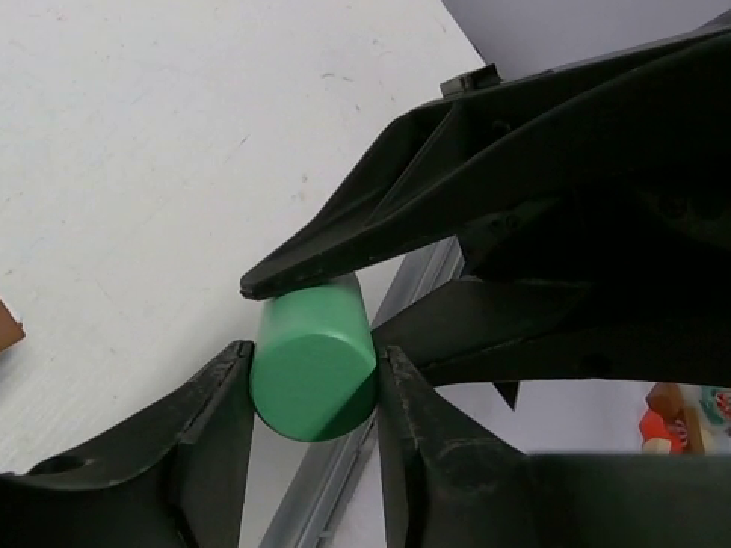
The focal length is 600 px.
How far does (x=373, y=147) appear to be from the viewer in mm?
181

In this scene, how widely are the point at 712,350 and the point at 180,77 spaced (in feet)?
1.128

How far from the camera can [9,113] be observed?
0.976 feet

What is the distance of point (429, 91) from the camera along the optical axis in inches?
22.78

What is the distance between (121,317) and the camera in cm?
31.0

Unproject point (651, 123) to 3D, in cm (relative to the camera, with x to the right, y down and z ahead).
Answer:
(5.7, -3.0, 12.1)

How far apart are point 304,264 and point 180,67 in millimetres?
287

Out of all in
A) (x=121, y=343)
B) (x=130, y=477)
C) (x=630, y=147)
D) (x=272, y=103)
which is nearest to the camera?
(x=130, y=477)

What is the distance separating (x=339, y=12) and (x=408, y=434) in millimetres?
491

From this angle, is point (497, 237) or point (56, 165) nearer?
point (497, 237)

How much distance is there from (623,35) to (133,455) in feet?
2.397

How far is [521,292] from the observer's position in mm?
174

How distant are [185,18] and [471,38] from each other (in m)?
0.424

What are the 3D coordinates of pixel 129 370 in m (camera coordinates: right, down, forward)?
(-0.125, 0.051, 0.306)

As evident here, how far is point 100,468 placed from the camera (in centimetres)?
6.9

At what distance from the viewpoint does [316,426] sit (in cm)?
13.3

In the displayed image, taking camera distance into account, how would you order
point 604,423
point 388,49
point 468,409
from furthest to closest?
point 604,423 → point 388,49 → point 468,409

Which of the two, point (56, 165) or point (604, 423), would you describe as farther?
point (604, 423)

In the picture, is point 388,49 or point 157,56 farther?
point 388,49

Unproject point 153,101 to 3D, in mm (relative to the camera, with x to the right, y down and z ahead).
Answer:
(-130, -106, 360)

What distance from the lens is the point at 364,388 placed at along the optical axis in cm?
13.1

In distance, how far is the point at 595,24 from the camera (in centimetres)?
67.0

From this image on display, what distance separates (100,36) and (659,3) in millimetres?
566
